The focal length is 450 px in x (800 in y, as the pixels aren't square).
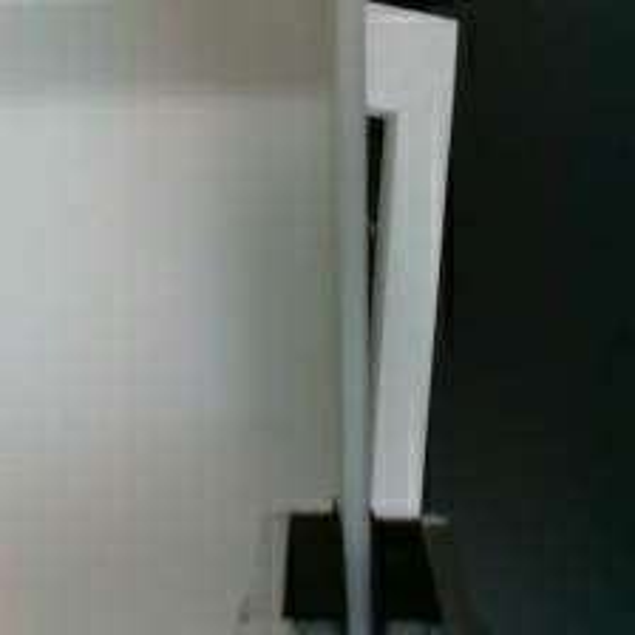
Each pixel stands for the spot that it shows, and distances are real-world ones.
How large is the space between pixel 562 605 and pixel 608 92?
139mm

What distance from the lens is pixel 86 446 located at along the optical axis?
147mm

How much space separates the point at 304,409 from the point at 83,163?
0.082 m

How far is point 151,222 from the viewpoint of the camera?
142 millimetres

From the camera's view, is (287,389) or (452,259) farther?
(452,259)

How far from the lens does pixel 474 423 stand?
212 millimetres

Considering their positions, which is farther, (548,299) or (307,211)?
(548,299)

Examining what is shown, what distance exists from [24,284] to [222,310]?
6.3 centimetres

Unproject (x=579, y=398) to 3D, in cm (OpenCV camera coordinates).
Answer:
(12.2, 2.3, 21.3)

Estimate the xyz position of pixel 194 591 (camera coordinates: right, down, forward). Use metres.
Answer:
(-0.043, 0.053, 0.151)

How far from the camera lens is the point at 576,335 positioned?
0.210m

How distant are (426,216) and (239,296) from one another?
0.249 feet

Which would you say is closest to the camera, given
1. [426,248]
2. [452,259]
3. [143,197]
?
[143,197]

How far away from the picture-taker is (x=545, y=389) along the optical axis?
0.212 m

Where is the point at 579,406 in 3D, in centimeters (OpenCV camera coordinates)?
(12.2, 2.5, 21.3)

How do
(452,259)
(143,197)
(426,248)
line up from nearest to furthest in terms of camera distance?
(143,197) → (426,248) → (452,259)

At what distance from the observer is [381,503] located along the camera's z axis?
182 mm

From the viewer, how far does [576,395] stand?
0.213 metres

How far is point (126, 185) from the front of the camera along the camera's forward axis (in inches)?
5.56

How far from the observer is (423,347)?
0.584 feet

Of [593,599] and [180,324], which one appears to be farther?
[593,599]

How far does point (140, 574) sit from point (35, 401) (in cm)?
4.6

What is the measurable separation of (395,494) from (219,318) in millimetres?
84
